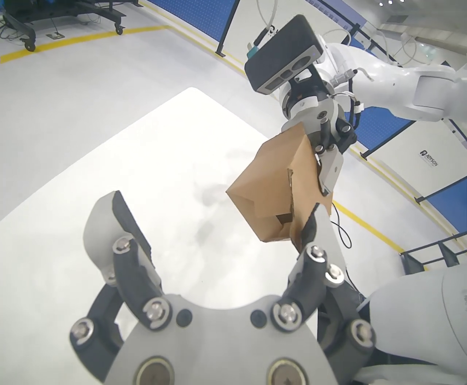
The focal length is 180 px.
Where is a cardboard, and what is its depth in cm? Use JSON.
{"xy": [276, 193], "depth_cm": 14.9}
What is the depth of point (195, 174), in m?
0.428
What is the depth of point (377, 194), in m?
2.314
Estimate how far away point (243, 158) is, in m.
0.545
